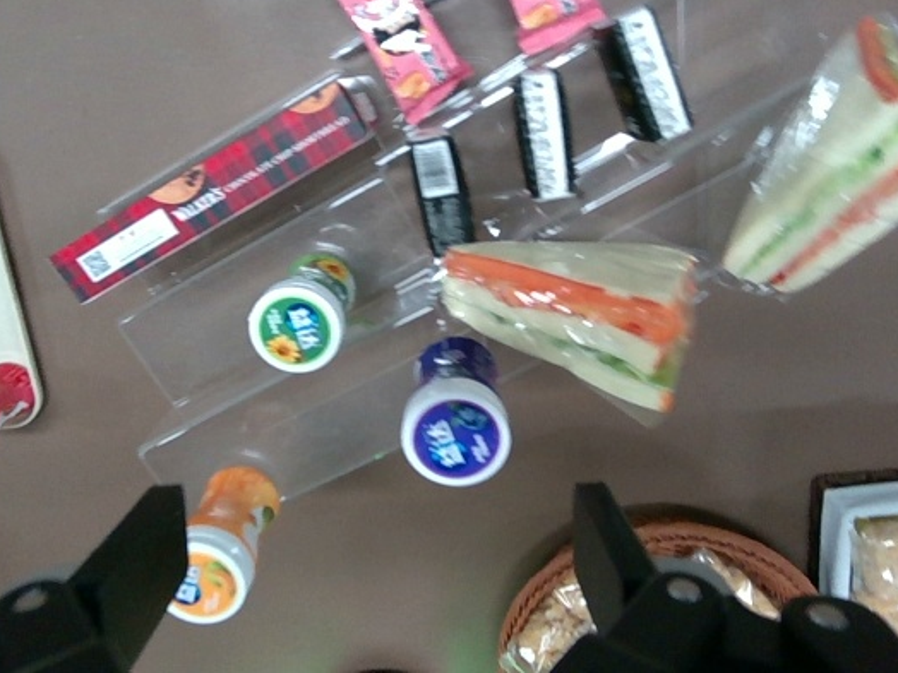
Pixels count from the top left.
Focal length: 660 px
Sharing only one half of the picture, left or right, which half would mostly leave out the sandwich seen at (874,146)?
left
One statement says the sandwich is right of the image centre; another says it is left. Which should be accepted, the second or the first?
the first
